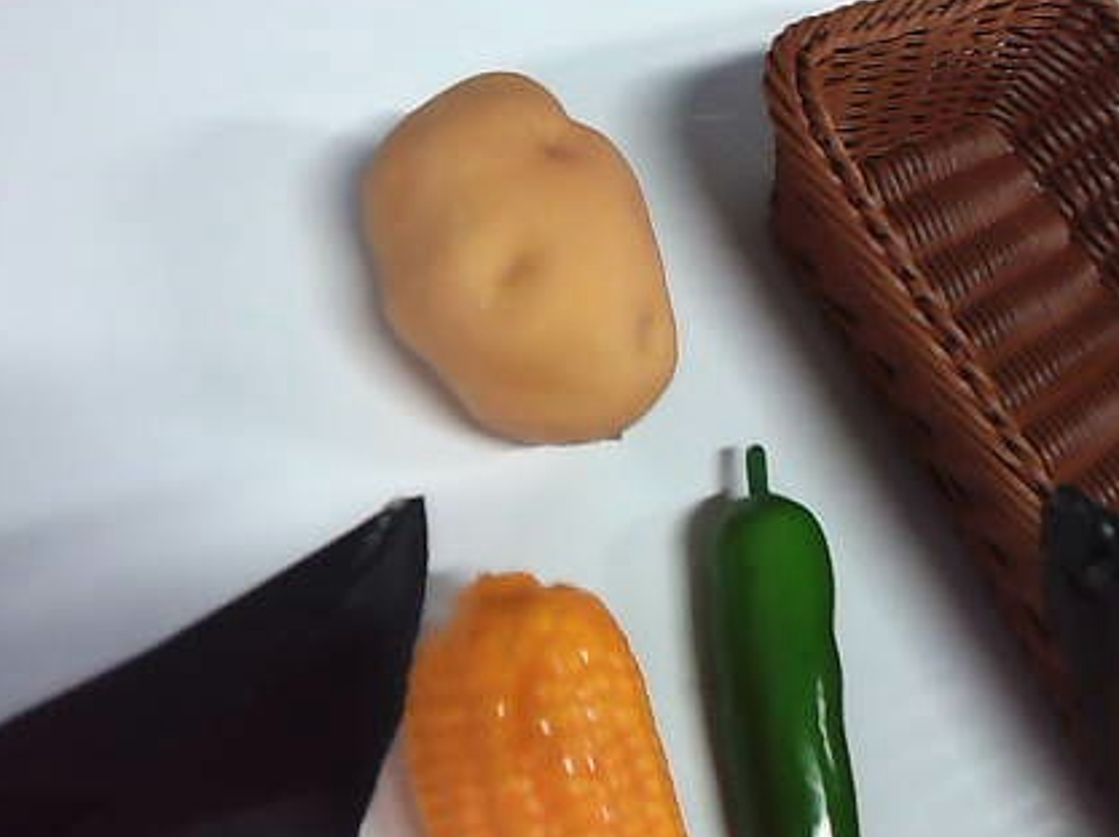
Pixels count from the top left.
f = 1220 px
Compute the depth of the potato @ [521, 256] in camera coordinates. Give it in cm. Don't use digits.
Twenty-seven centimetres.
gripper aperture needed for the potato @ [521, 256]? Give it in cm. Don't use digits.
Seven centimetres.
